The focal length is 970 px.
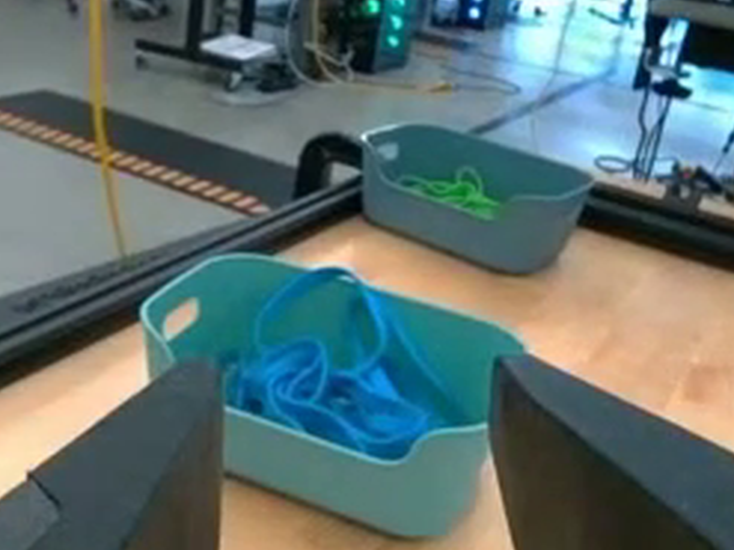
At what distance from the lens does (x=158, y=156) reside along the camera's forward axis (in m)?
3.539

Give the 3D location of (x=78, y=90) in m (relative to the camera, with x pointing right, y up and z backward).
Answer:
(-1.293, 0.825, -4.182)

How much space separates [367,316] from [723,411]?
0.707 feet

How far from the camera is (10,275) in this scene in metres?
2.457

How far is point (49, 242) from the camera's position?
2.695 meters

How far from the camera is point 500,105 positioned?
4.793 metres

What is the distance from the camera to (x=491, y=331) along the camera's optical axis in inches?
17.17

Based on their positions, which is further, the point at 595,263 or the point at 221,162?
the point at 221,162

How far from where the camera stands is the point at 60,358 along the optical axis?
0.461 meters

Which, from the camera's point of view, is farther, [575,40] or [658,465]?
[575,40]

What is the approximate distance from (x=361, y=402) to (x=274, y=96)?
4263 millimetres

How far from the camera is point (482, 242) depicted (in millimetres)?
654

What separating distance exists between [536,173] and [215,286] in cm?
34.7

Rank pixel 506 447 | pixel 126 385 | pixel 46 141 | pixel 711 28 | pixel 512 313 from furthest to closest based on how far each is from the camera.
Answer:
1. pixel 46 141
2. pixel 711 28
3. pixel 512 313
4. pixel 126 385
5. pixel 506 447

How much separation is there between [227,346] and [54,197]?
2.746m

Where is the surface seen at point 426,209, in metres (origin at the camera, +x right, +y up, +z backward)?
(0.039, 0.045, -0.671)

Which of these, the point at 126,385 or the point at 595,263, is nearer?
the point at 126,385

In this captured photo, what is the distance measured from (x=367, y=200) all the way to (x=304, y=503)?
0.340m

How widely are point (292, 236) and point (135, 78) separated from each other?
409.0 cm

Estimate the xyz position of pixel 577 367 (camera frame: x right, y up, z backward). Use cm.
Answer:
(11.5, -5.1, -55.1)

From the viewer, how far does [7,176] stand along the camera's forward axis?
3120 millimetres

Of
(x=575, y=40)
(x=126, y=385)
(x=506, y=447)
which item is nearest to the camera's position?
(x=506, y=447)

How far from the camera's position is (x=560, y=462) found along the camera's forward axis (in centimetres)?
9.0
